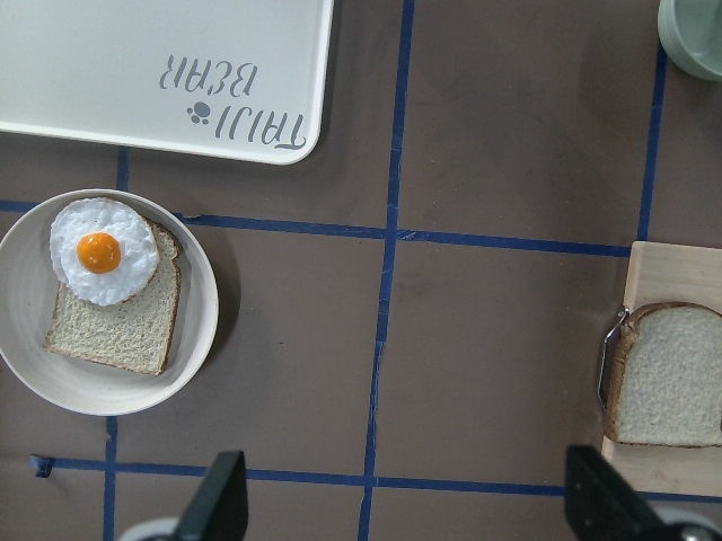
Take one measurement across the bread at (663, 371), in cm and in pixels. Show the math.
True size ≈ 13.2 cm
Endpoints: (663, 303), (663, 444)
Apparent size = 444 − 303 = 141 px
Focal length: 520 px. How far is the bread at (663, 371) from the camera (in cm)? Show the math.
Depth = focal length × true size / apparent size = 520 × 13.2 / 141 = 48.7 cm
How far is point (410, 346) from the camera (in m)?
0.495
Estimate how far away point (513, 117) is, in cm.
47.8
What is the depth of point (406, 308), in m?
0.491
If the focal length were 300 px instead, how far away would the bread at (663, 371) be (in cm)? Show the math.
Depth = focal length × true size / apparent size = 300 × 13.2 / 141 = 28.1 cm
